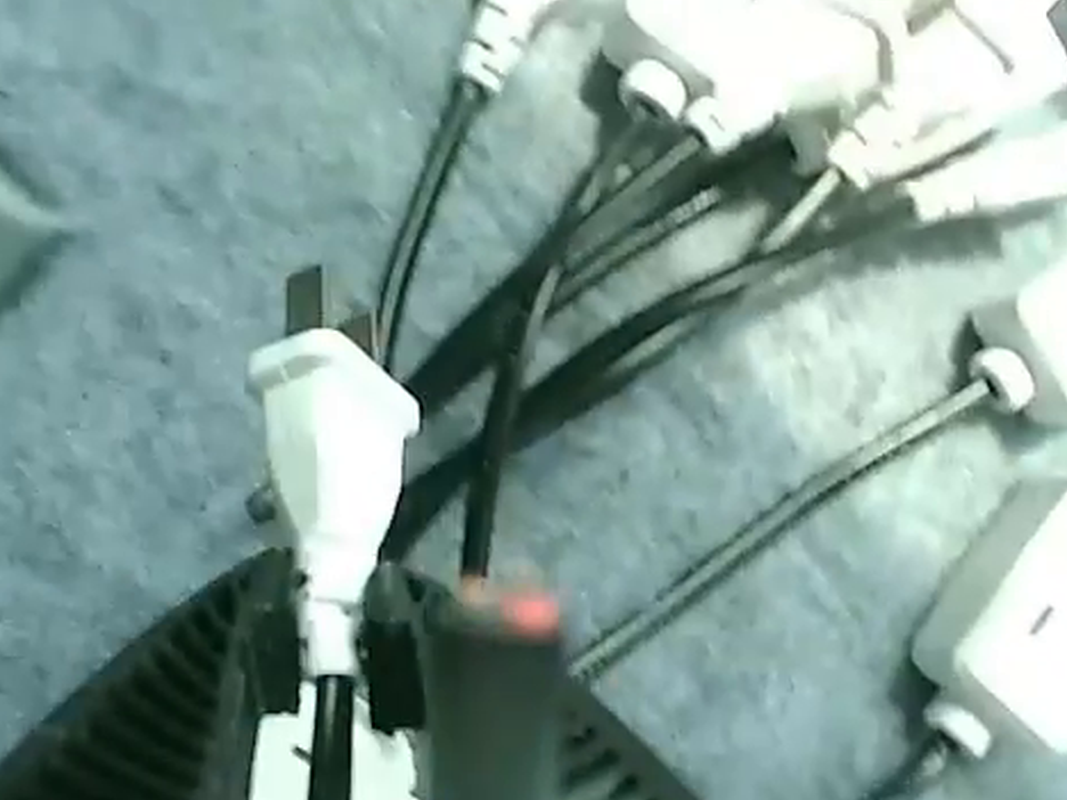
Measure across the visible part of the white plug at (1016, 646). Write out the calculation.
Real size ≈ 4.9 cm
Edge pixels: (1016, 491), (1016, 735)
Apparent size = 735 - 491 = 244 px
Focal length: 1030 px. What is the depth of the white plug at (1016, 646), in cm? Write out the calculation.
Distance = focal length · real size / apparent size = 1030 · 4.9 / 244 = 20.7 cm
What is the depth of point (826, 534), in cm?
20.6
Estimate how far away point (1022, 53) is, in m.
0.193
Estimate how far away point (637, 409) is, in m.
0.203
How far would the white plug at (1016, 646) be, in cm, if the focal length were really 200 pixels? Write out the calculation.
Distance = focal length · real size / apparent size = 200 · 4.9 / 244 = 4.0 cm
